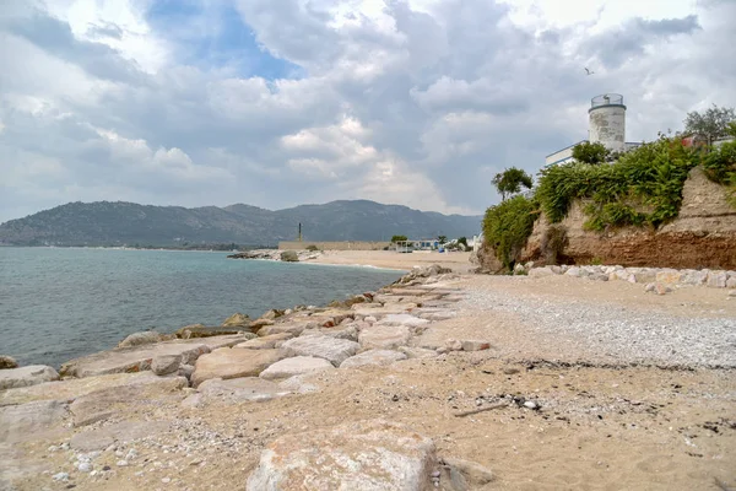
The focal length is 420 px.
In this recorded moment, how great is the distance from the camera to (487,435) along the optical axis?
107 inches

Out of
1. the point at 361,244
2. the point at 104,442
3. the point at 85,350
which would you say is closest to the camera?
the point at 104,442

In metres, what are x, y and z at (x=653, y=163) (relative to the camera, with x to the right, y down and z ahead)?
(7.94, -2.27, 11.76)

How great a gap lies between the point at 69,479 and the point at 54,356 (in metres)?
7.59

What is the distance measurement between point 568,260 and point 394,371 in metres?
11.4

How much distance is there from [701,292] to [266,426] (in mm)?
9299

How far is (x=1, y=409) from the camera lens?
3316mm

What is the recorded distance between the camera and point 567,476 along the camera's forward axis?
220 cm

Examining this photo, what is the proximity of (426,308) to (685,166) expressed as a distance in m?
8.56

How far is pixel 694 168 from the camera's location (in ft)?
36.6

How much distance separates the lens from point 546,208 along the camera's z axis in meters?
14.4

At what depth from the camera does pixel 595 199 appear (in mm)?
13039

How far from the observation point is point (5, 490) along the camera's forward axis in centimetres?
210

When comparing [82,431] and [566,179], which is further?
[566,179]

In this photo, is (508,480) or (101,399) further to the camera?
(101,399)

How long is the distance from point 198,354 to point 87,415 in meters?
2.11

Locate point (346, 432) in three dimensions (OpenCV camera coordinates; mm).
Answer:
(-111, 971, 2193)

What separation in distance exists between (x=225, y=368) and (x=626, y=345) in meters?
4.52

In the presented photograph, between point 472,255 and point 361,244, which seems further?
point 361,244

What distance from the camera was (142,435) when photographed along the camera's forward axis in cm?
279

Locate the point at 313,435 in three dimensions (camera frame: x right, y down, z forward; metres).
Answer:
(-0.28, 0.96, 2.15)

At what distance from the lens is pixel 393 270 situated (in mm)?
34938

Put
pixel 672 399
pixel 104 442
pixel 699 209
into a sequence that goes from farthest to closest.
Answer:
pixel 699 209 > pixel 672 399 > pixel 104 442
